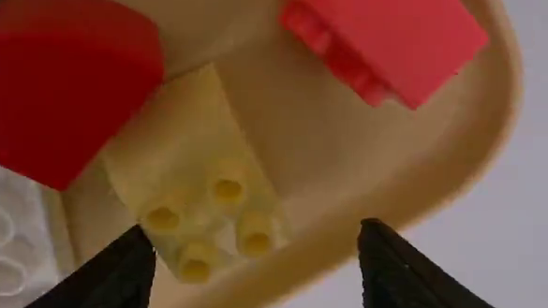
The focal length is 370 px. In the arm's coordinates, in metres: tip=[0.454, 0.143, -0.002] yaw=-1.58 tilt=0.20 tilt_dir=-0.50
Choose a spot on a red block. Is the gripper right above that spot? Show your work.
Red block: at (399, 11)
Going straight down, the gripper lands at: (258, 241)
Offset right in the picture ≈ 0.023 m
Offset up in the picture ≈ 0.058 m
Picture right, in the arm's axes = (cos(yaw), sin(yaw)) = (cos(-1.58), sin(-1.58)) = (-0.009, -1.000)
Picture up, in the arm's axes = (-sin(yaw), cos(yaw)) = (1.000, -0.009)
Move = offset right * picture right + offset up * picture up = 0.023 * (-0.009, -1.000) + 0.058 * (1.000, -0.009) = (0.058, -0.024) m
Goal = tip + move = (0.454, 0.143) + (0.058, -0.024) = (0.512, 0.119) m
Length of the move = sqrt(0.058^2 + (-0.024)^2) = 0.063 m
Lined up (within 0.02 m)? 0.063 >= 0.02, so no
